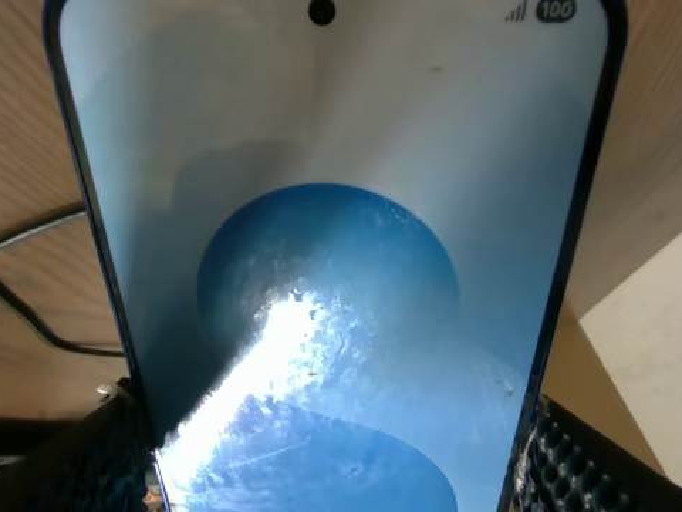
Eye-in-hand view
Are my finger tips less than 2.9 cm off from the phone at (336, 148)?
no
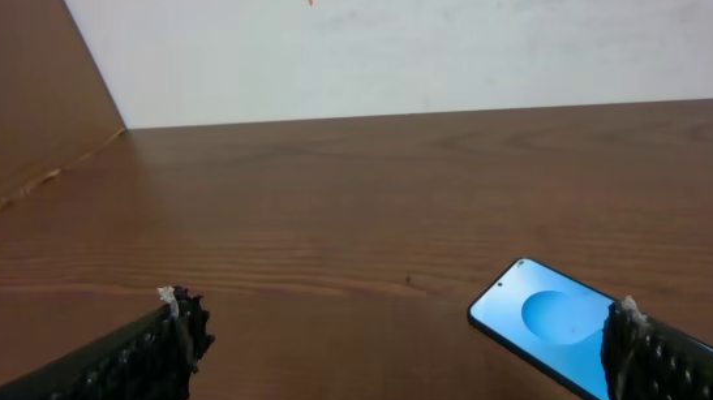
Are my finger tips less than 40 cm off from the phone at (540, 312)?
yes
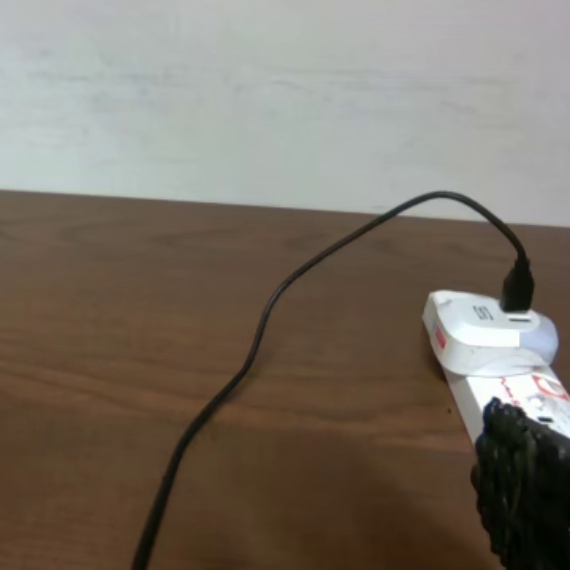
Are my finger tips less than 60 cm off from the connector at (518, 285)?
yes
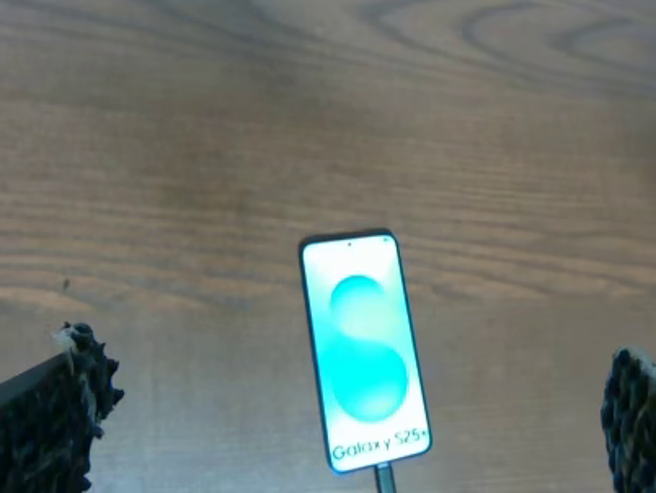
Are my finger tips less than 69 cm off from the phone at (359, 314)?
yes
